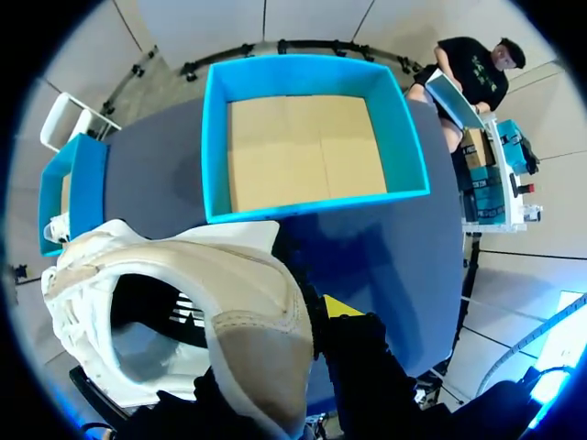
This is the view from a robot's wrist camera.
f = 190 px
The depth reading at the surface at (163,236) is 34.8 cm.
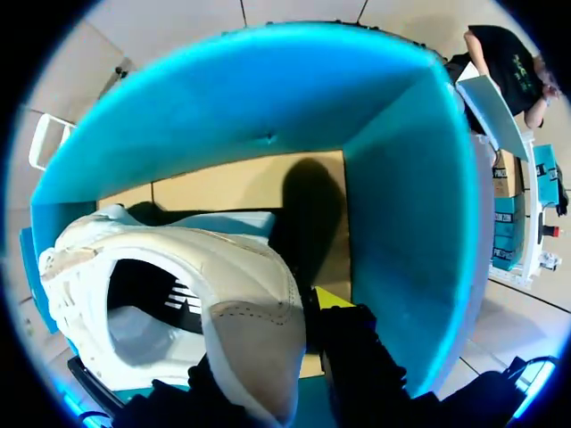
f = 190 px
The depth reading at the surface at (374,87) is 6.4 cm.
